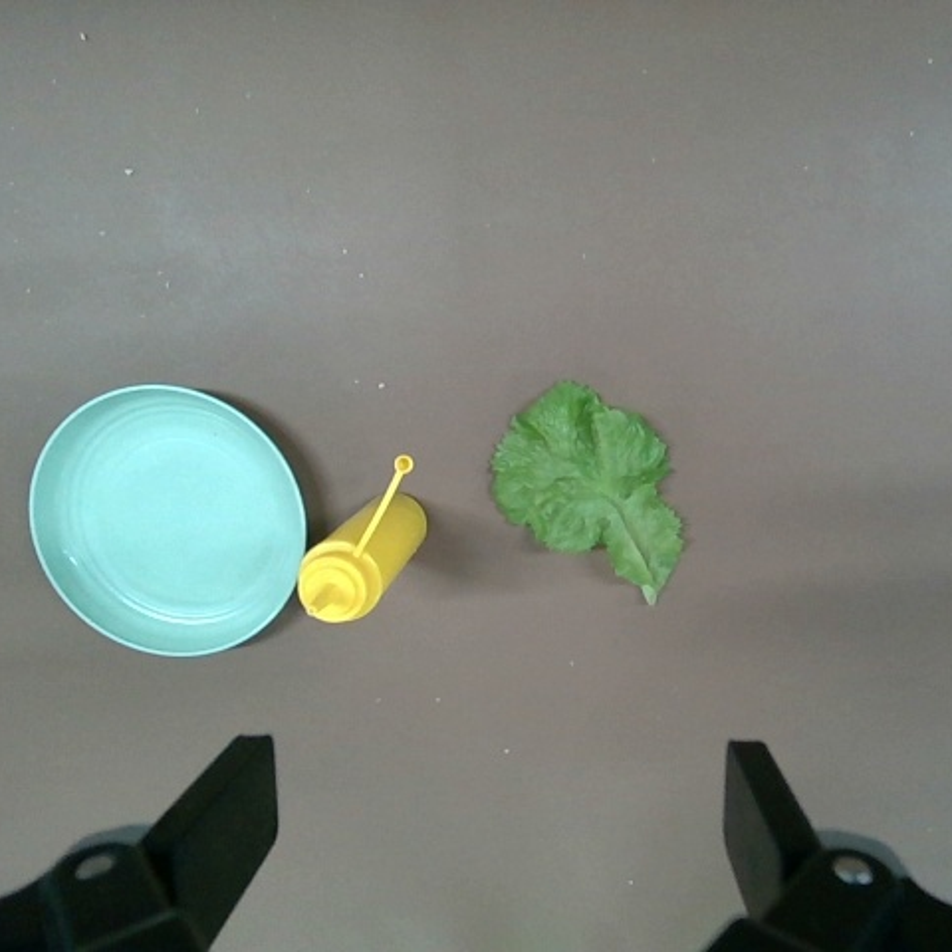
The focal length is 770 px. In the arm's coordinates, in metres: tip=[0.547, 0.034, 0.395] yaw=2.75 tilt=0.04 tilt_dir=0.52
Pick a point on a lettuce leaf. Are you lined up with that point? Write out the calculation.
Lettuce leaf: pixel (578, 465)
Going straight down, the gripper lands at: (552, 482)
Gap right in the picture ~ 0.018 m
Gap up in the picture ~ 0.012 m
Picture right, in the arm's axes = (cos(yaw), sin(yaw)) = (cos(2.75), sin(2.75)) = (-0.924, 0.382)
Picture up, in the arm's axes = (-sin(yaw), cos(yaw)) = (-0.382, -0.924)
Move = gap right * picture right + gap up * picture up = 0.018 * (-0.924, 0.382) + 0.012 * (-0.382, -0.924) = (-0.021, -0.004) m
New position = tip + move = (0.547, 0.034) + (-0.021, -0.004) = (0.526, 0.030) m
Distance to move = sqrt((-0.021)**2 + (-0.004)**2) = 0.021 m
Lined up (within 0.02 m)? 0.021 >= 0.02, so no
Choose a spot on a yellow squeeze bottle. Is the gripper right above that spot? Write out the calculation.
Yellow squeeze bottle: pixel (352, 566)
Going straight down, the gripper lands at: (552, 482)
Gap right in the picture ~ -0.105 m
Gap up in the picture ~ -0.024 m
Picture right, in the arm's axes = (cos(yaw), sin(yaw)) = (cos(2.75), sin(2.75)) = (-0.924, 0.382)
Picture up, in the arm's axes = (-sin(yaw), cos(yaw)) = (-0.382, -0.924)
Move = gap right * picture right + gap up * picture up = -0.105 * (-0.924, 0.382) + (-0.024) * (-0.382, -0.924) = (0.106, -0.018) m
New position = tip + move = (0.547, 0.034) + (0.106, -0.018) = (0.653, 0.016) m
Distance to move = sqrt(0.106**2 + (-0.018)**2) = 0.108 m
Lined up (within 0.02 m)? 0.108 >= 0.02, so no
